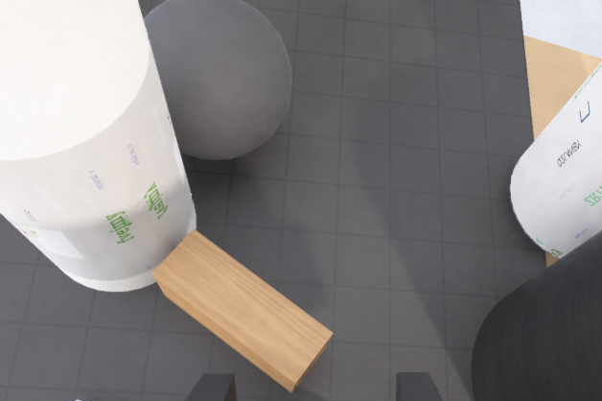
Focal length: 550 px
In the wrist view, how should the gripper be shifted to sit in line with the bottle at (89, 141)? 5.2 cm left and 7.4 cm up in the gripper's frame.
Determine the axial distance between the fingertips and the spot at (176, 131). Looks like 7.7 cm.
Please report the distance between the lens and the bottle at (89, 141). The bottle at (89, 141) sits about 13.1 cm away.
